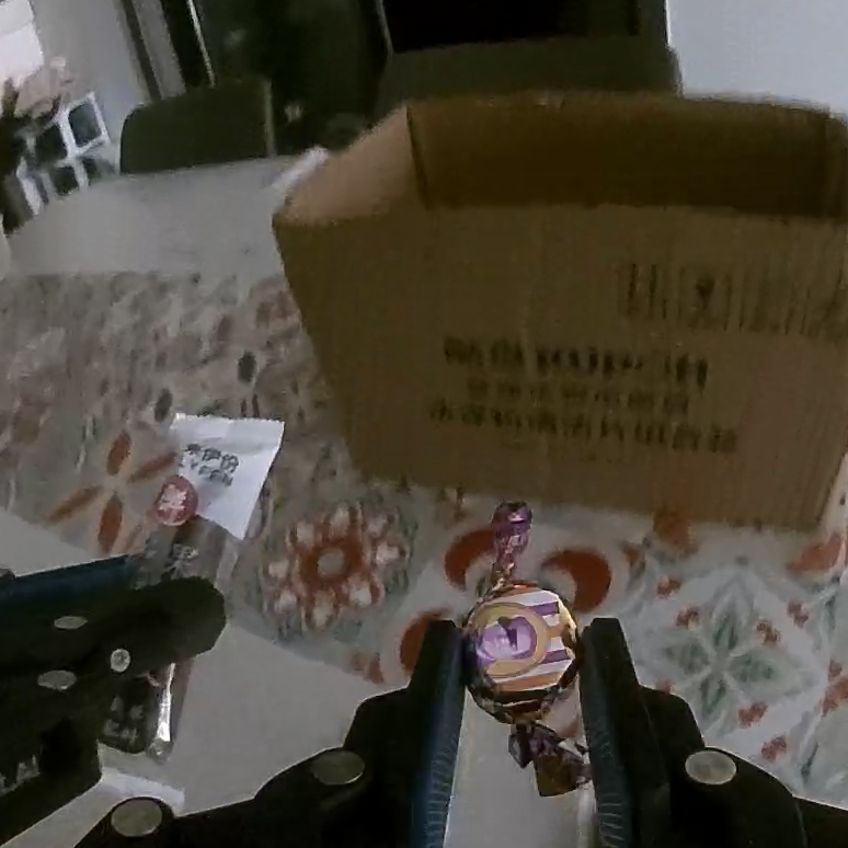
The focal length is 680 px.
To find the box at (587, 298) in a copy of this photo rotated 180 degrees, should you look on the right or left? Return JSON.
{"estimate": "left"}

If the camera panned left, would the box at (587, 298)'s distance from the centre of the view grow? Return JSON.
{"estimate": "yes"}

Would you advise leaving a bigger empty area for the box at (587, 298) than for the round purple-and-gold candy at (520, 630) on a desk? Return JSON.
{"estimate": "yes"}

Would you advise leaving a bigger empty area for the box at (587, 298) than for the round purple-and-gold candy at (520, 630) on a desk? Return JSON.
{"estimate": "yes"}

